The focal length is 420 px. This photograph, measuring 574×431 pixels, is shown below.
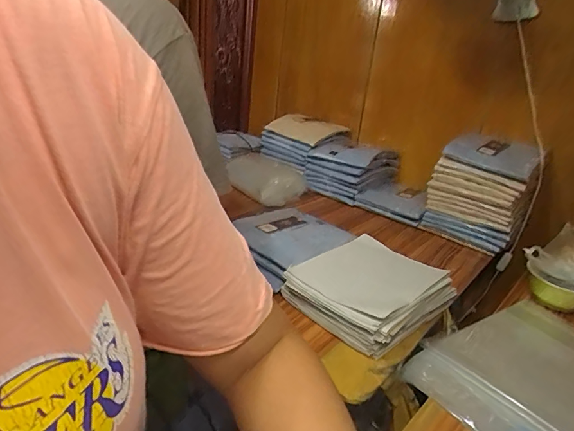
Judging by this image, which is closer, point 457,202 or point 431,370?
point 431,370

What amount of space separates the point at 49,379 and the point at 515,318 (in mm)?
861

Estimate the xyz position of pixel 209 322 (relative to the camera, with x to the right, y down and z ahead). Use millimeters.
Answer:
(-50, 69, 268)

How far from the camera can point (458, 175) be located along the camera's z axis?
1.049 m

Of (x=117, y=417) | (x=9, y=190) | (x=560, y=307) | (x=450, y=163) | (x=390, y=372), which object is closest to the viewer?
(x=9, y=190)

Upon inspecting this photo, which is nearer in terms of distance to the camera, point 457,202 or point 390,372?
point 390,372

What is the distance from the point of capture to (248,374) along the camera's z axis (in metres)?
0.290

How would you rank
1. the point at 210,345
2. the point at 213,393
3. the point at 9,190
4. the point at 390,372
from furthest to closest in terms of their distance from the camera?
the point at 213,393, the point at 390,372, the point at 210,345, the point at 9,190

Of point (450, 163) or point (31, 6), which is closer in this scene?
point (31, 6)

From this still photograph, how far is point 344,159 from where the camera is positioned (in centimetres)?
129.0

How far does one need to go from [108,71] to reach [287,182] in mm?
1113

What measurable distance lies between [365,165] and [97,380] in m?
1.159

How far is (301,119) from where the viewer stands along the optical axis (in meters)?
1.566

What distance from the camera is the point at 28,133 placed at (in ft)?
0.562

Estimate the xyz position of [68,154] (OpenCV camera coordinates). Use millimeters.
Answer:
(-95, -27, 182)

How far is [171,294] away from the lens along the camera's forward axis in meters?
0.255

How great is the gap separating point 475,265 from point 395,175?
0.418 metres

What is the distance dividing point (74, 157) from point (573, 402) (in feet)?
2.284

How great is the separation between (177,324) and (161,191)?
9.3 cm

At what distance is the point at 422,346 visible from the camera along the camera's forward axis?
2.288ft

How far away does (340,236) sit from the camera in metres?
0.897

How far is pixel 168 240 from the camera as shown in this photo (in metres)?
0.239

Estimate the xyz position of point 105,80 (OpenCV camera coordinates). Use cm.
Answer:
(-8.5, -6.3, 19.4)
